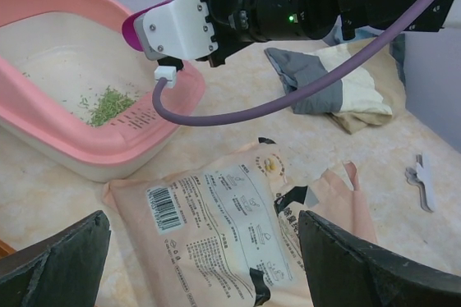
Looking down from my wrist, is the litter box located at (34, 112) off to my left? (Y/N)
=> Y
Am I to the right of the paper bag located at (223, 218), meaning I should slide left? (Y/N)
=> N
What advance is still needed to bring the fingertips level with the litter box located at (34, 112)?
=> 23.4 cm
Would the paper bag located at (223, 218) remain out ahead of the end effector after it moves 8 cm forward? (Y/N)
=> Y
